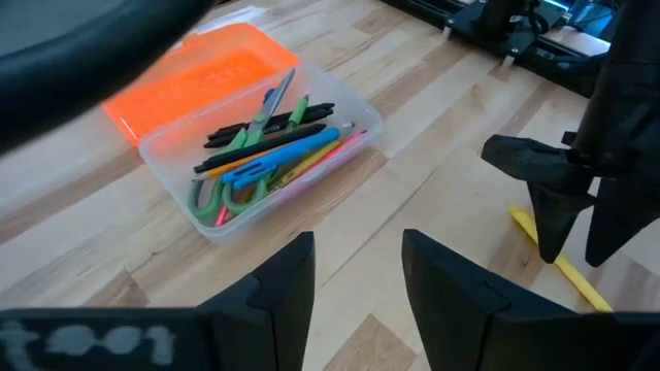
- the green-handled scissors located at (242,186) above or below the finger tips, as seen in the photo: above
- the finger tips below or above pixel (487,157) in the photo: below
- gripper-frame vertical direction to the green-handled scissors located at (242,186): down
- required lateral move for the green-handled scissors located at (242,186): left
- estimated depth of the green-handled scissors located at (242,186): 28.7 centimeters
